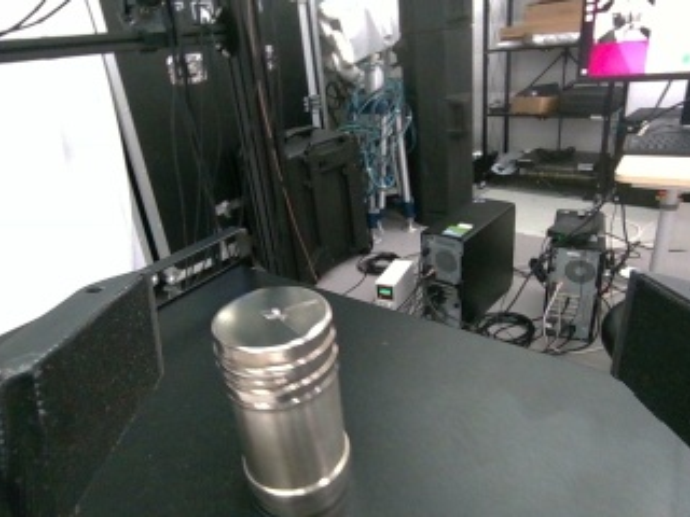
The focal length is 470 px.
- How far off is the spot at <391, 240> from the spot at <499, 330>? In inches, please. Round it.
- About 36 inches, straight-line.
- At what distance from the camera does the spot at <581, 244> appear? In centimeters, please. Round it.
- Maybe 143 centimeters.
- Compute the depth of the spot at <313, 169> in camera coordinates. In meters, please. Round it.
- Roughly 1.91 meters.
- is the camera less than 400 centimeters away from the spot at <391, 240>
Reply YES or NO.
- YES.
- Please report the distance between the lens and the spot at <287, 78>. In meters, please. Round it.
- Maybe 2.28 meters.
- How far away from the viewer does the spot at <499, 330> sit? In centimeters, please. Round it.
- Approximately 165 centimeters.
